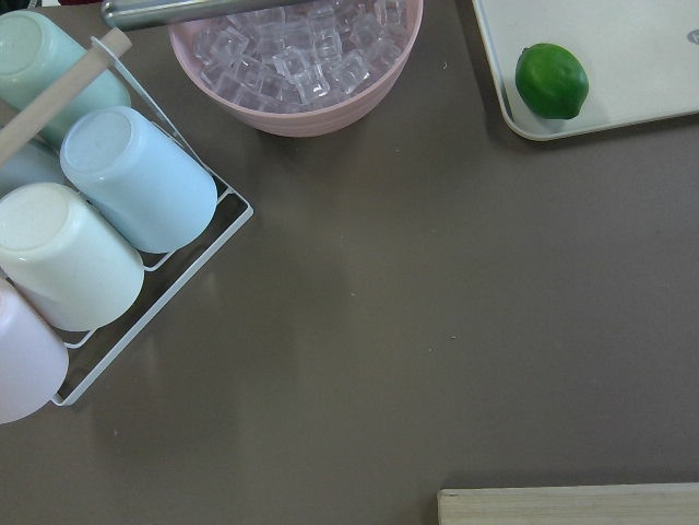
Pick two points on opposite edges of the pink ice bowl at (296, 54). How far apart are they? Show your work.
Actual size ~ 16.8 cm
Edges: (182, 68), (402, 68)
Apparent size = 402 - 182 = 220 px
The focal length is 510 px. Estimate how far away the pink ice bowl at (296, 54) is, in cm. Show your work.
Depth = focal length * actual size / apparent size = 510 * 16.8 / 220 = 38.9 cm
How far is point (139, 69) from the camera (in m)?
0.501
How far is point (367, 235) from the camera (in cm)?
44.5
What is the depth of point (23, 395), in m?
0.322
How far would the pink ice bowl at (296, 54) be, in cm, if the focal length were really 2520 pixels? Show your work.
Depth = focal length * actual size / apparent size = 2520 * 16.8 / 220 = 192.4 cm
